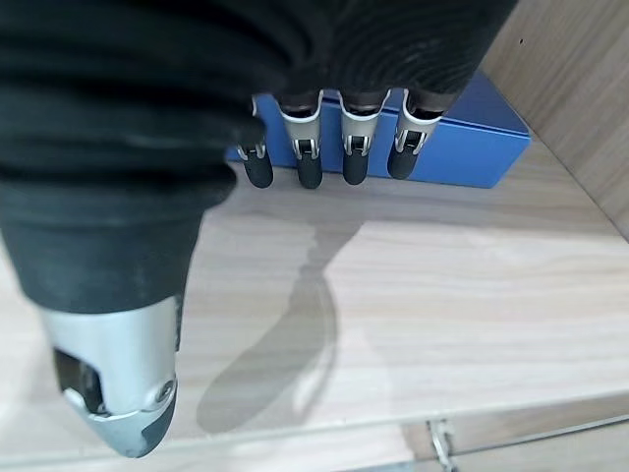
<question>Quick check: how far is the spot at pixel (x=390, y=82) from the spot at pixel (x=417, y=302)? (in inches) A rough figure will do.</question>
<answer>The Euclidean distance from the spot at pixel (x=390, y=82) to the spot at pixel (x=417, y=302) measures 4 in.</answer>
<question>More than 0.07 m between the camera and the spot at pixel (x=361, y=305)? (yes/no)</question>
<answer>yes</answer>
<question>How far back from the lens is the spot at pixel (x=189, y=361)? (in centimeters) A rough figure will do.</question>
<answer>From where the picture was taken, the spot at pixel (x=189, y=361) is about 12 cm away.</answer>
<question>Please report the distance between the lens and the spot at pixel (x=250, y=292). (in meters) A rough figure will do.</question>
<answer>From where the picture was taken, the spot at pixel (x=250, y=292) is about 0.14 m away.</answer>
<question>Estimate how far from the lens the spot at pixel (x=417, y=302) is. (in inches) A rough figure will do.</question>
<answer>From the viewpoint of this photo, the spot at pixel (x=417, y=302) is 6 in away.</answer>
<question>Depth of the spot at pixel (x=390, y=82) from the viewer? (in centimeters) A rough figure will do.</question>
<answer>The range from the camera to the spot at pixel (x=390, y=82) is 8 cm.</answer>
